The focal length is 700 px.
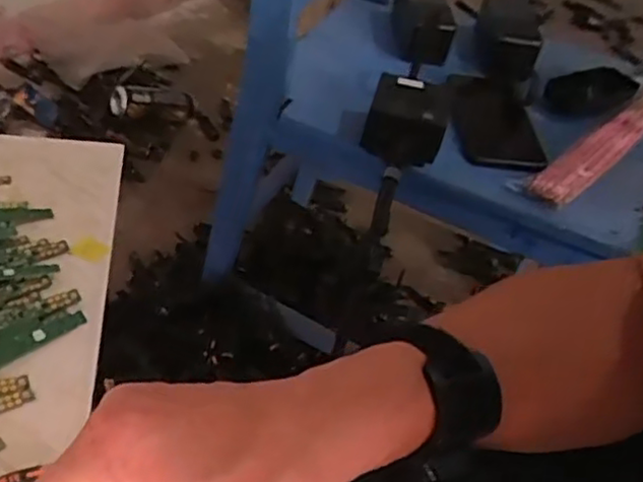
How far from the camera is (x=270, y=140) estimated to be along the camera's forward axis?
703 millimetres

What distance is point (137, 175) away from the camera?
1.138 metres

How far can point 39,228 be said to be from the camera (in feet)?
1.606

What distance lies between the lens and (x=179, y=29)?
1.287 meters

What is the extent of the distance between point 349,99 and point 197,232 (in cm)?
43.2

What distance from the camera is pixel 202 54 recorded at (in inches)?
51.15

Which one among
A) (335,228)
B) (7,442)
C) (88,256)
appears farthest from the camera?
(335,228)

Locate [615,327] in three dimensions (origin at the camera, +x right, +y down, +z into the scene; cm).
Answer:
(13.2, 4.0, 34.0)

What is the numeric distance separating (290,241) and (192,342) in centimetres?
28.9

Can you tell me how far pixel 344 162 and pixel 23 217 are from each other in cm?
33.5

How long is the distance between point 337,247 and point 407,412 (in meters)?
0.819

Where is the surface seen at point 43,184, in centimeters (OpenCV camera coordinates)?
(-21.7, -4.5, 52.3)

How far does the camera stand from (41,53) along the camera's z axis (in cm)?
123.9

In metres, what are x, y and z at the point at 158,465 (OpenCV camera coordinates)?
(-0.053, 0.074, 0.220)

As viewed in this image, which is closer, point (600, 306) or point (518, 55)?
point (600, 306)

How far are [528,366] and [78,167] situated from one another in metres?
0.382

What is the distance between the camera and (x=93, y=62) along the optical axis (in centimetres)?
128.3

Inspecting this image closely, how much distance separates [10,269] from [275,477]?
29.5 cm

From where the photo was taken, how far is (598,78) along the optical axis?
748 millimetres

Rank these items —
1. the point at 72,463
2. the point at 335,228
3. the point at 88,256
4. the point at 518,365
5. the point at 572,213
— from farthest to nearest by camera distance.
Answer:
the point at 335,228 → the point at 572,213 → the point at 88,256 → the point at 518,365 → the point at 72,463

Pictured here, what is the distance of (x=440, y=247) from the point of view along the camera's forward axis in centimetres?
110.6

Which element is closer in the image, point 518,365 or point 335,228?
point 518,365

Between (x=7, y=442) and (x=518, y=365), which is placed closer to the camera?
(x=518, y=365)
